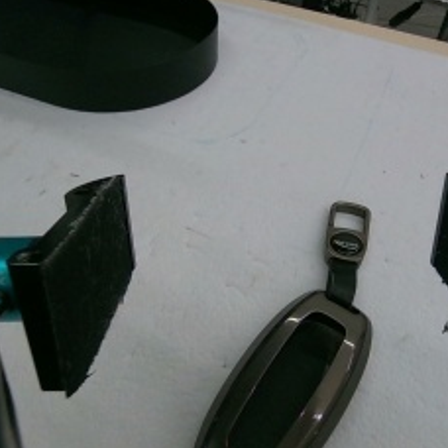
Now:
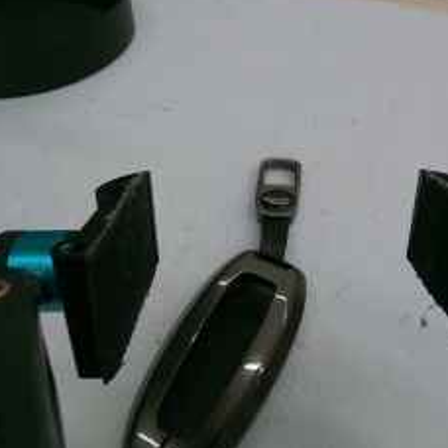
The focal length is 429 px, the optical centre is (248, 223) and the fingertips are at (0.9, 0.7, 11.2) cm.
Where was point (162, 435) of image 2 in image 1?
out of view
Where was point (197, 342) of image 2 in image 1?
[268, 373]
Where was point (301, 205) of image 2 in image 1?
[368, 251]
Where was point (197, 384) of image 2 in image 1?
[266, 414]
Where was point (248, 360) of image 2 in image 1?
[316, 398]
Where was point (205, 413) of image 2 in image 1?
[273, 444]
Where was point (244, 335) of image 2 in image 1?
[311, 373]
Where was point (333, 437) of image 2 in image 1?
out of view
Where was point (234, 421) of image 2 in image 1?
out of view
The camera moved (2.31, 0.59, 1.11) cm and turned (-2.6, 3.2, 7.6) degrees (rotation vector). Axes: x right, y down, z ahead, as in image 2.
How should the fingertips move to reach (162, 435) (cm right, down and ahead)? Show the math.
In image 1: out of view, so can't triangulate
Depth by eye ≈ 13.2 cm
Right of the camera = (x - centre x) * depth / focal length = (162 - 248) * 13.2 / 429 = -2.6 cm
Down from the camera = (y - centre y) * depth / focal length = (435 - 223) * 13.2 / 429 = 6.5 cm
Offset = (right, down, depth) - fingertips = (-2.6, 6.5, 13.2) - (0.9, 0.7, 11.2) = (-3.5, 5.8, 2.0) cm
Is that point where the fingertips would close? no
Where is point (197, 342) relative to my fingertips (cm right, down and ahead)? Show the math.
In image 1: (268, 373)
Lens distortion: small
Without the rotation = (268, 373) rotated by (2.6, -3.2, -7.6) degrees = (262, 349)
Parallax in x = 262 - 197 = 65 px
Pixels from centre = 262 - 248 = 14 px
Depth = (focal length * move right - pixels from centre * move ahead) / parallax = (429 * 2.31 - 14 * 1.11) / 65 = (990.99 - 15.54) / 65 = 975.45 / 65 = 15.0 cm
Right of the camera = (x - centre x) * depth / focal length = (197 - 248) * 15.0 / 429 = -1.8 cm
Down from the camera = (y - centre y) * depth / focal length = (342 - 223) * 15.0 / 429 = 4.2 cm
Offset = (right, down, depth) - fingertips = (-1.8, 4.2, 15.0) - (0.9, 0.7, 11.2) = (-2.7, 3.5, 3.8) cm
Is that point where the fingertips would close? no
